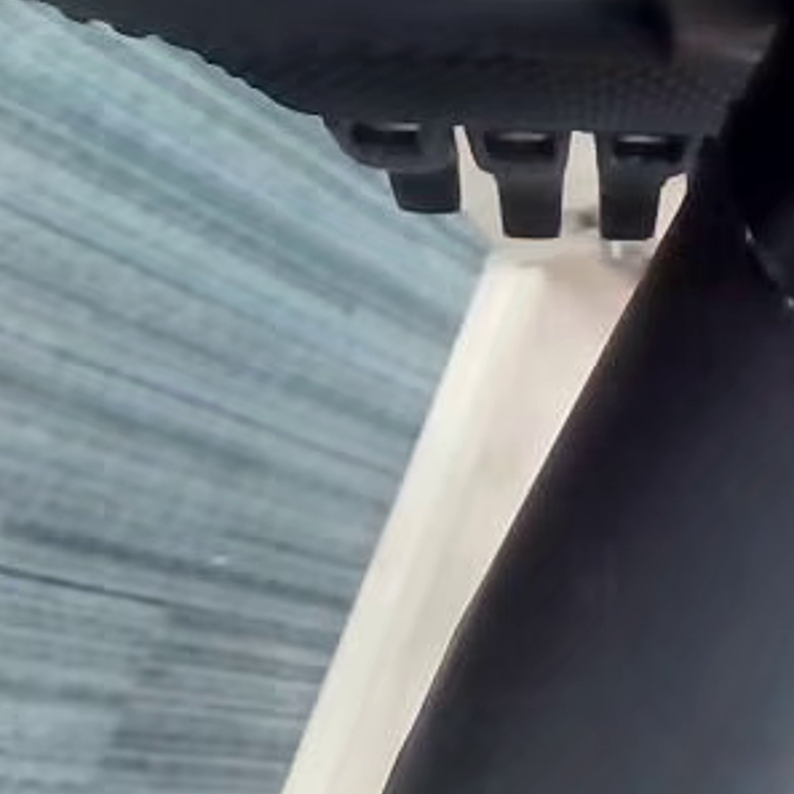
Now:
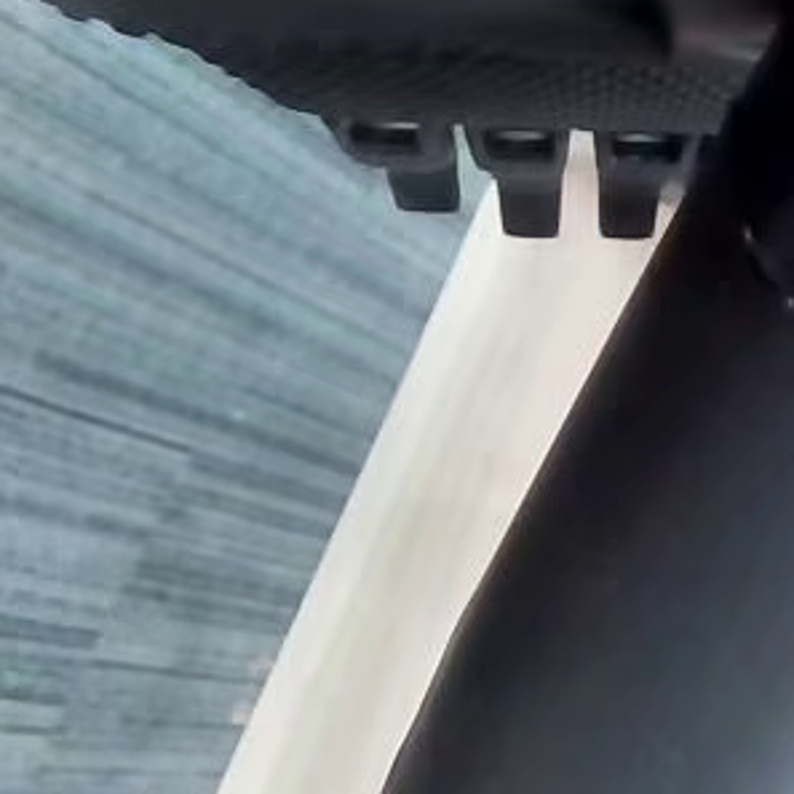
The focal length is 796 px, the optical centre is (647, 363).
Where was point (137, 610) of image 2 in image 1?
[116, 783]
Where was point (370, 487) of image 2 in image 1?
[364, 620]
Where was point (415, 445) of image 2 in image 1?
[407, 575]
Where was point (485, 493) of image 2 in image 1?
hidden
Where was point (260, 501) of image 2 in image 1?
[246, 650]
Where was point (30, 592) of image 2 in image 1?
[1, 774]
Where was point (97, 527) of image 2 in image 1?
[71, 698]
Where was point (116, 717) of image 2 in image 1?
out of view
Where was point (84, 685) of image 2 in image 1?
out of view
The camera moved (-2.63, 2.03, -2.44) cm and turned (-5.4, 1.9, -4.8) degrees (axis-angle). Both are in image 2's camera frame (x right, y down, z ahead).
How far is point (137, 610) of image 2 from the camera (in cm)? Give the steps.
Same point in image 1: (116, 783)
Lens distortion: small
Without the rotation = (116, 783) rotated by (5.4, -1.9, 4.8) degrees = (70, 655)
Parallax in x = 70 - 137 = -67 px
Pixels from centre = 70 - 647 = -577 px
Depth = (focal length × move right - pixels from centre × move ahead) / parallax = (796 × (-2.63) - (-577) × (-2.44)) / (-67) = (-2093.48 - 1407.88) / (-67) = -3501.36 / (-67) = 52.3 cm
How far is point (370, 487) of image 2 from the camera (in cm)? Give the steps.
Same point in image 1: (364, 620)
Lens distortion: small
Without the rotation = (364, 620) rotated by (5.4, -1.9, 4.8) degrees = (324, 517)
Parallax in x = 324 - 370 = -46 px
Pixels from centre = 324 - 647 = -323 px
Depth = (focal length × move right - pixels from centre × move ahead) / parallax = (796 × (-2.63) - (-323) × (-2.44)) / (-46) = (-2093.48 - 788.12) / (-46) = -2881.6 / (-46) = 62.6 cm
